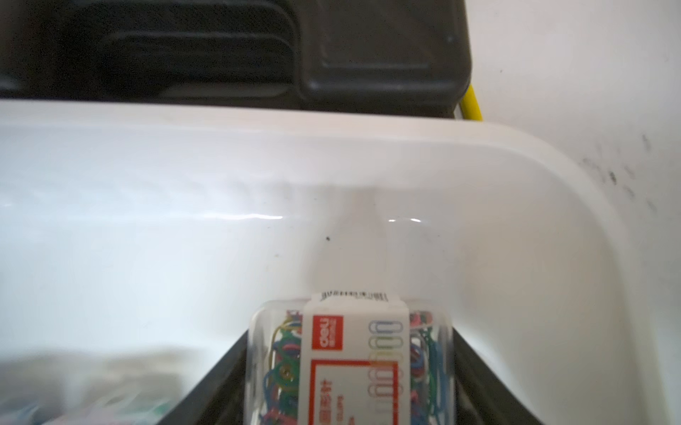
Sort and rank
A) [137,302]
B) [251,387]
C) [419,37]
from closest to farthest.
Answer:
[251,387] → [419,37] → [137,302]

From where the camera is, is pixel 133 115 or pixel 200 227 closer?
pixel 133 115

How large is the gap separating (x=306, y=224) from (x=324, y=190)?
0.03 meters

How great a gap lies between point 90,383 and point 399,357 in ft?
0.49

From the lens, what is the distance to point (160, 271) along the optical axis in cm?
12.1

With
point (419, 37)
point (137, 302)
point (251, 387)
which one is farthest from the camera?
point (137, 302)

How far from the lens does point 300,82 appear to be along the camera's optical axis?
89 mm

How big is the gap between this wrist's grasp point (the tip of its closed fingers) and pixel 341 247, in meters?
0.05

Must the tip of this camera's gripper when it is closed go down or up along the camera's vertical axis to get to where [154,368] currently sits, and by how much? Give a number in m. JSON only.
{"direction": "down", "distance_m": 0.023}

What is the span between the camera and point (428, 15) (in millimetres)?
91

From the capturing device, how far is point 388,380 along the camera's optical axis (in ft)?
0.21

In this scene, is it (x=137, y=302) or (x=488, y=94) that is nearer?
(x=137, y=302)

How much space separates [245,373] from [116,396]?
0.09 metres

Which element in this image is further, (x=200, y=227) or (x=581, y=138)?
(x=581, y=138)

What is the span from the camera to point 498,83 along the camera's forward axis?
6.50 inches

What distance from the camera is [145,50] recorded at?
10.7 cm

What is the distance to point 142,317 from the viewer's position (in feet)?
0.39

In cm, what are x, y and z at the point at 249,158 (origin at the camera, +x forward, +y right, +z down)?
(8.3, -3.4, -1.6)

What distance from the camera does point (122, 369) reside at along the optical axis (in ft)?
0.38

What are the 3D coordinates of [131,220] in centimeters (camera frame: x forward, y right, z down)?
(11.6, -10.5, 0.6)

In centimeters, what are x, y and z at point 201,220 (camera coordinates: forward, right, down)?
(12.1, -7.4, 0.6)

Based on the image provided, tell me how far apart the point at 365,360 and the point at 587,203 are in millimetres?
87

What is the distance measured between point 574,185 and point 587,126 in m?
0.13

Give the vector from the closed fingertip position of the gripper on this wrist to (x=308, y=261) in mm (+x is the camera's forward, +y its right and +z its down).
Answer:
(33, -21, -24)

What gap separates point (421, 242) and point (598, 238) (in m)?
0.07

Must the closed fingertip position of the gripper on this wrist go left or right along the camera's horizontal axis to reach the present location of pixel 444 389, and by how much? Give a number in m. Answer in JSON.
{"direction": "right", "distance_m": 0.028}

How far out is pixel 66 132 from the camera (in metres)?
0.07
